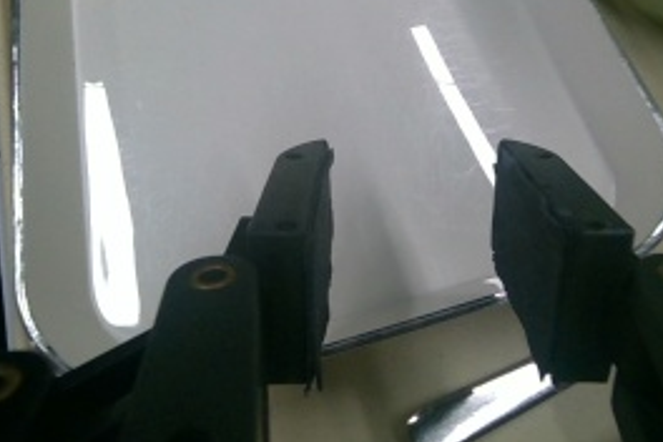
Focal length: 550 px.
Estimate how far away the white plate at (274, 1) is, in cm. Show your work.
Real span ≈ 17.7 cm
Edge pixels: (15, 119), (637, 78)
Apparent span = √((637 - 15)² + (119 - 78)²) = 623 px
Distance from the camera = focal length × real span / apparent span = 550 × 17.7 / 623 = 15.6 cm
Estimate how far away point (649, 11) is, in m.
0.16
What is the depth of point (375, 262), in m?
0.14
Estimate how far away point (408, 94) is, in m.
0.16
